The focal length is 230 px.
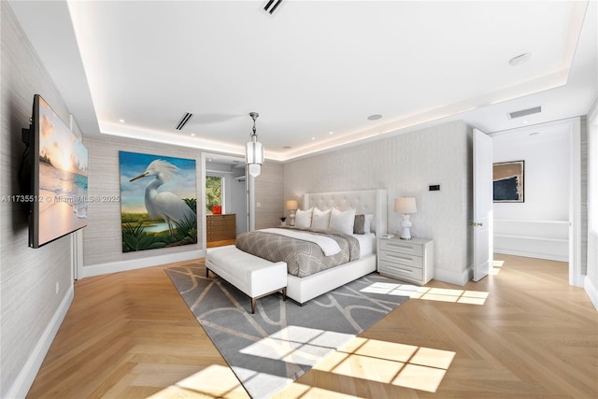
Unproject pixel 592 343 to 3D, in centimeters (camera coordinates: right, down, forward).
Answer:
(257, 126, 199)

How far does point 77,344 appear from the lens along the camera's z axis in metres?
2.04

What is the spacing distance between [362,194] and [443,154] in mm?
1533

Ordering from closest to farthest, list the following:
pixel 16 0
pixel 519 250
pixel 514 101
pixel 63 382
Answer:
pixel 16 0
pixel 63 382
pixel 514 101
pixel 519 250

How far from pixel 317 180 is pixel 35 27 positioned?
4.72 m

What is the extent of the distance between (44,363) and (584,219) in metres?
6.06

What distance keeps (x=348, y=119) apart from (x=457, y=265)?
2818 mm

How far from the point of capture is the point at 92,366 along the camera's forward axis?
69.4 inches

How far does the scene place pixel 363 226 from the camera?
4.20 m

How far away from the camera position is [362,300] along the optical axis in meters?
2.89

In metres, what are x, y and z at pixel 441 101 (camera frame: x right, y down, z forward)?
(1.95, -1.34, 3.11)

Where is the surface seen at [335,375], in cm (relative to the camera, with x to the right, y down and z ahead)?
(27, 129, 168)

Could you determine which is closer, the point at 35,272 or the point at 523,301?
the point at 35,272

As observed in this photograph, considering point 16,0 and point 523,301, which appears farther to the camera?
point 523,301

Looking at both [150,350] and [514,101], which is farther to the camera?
[514,101]

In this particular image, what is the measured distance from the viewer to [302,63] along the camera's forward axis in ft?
7.23

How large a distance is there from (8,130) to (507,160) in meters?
7.67

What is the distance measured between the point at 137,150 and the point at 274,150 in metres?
3.00

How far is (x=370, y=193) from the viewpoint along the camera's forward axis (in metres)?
4.38

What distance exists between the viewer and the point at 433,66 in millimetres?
2275

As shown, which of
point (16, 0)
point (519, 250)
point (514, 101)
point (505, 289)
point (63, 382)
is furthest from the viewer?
point (519, 250)

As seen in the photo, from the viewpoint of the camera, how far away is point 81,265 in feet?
12.3

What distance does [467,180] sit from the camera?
3.52m
